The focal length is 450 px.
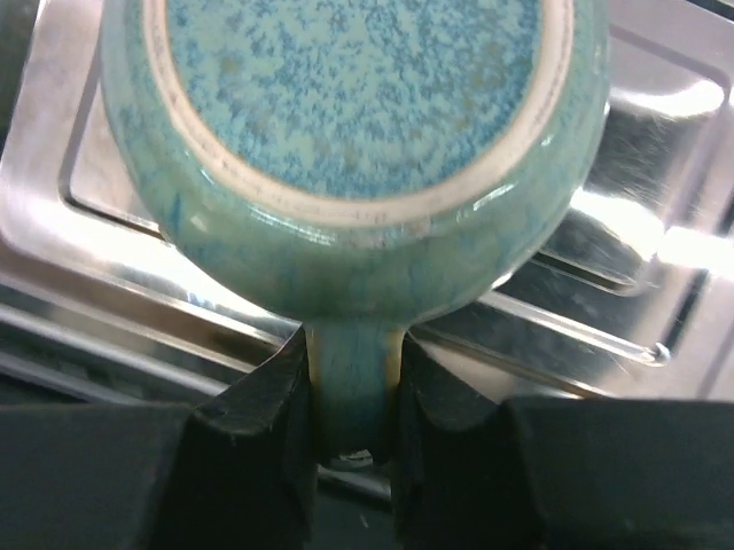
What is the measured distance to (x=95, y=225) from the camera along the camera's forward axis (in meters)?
0.169

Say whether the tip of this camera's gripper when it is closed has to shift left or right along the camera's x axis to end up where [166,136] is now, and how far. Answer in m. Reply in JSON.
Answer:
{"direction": "left", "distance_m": 0.032}

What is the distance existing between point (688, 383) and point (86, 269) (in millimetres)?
242

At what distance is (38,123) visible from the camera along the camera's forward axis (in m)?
0.163

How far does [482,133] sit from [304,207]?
0.034 meters

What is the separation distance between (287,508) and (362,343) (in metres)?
0.036

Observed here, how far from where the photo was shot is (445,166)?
81 mm

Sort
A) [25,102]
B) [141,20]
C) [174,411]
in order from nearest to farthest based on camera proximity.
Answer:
[174,411], [141,20], [25,102]

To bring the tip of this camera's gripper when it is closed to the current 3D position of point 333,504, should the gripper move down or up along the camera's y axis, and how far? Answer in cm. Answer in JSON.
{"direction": "down", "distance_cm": 7.9}

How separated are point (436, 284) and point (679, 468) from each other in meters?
0.058

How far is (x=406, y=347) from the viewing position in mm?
113

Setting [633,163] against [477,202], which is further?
[633,163]

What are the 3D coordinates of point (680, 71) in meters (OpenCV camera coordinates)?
(0.116, -0.074, 0.164)

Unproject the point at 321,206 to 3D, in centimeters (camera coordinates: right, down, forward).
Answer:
(-0.8, -1.2, 8.0)

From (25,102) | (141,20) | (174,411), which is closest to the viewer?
(174,411)

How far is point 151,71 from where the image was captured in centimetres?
7.9

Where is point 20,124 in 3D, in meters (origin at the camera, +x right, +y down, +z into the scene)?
(-0.125, -0.054, 0.162)

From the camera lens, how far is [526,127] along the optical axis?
0.264ft

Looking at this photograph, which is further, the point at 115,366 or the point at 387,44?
the point at 115,366

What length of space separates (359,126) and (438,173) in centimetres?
1.6

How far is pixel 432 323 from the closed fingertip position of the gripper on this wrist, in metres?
0.039

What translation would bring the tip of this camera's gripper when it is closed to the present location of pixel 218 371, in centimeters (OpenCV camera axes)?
(-5.5, 2.0, 2.9)

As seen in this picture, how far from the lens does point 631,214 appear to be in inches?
6.73

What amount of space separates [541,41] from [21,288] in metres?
0.191

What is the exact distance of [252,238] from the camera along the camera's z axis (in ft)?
0.268

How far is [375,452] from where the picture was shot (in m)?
0.110
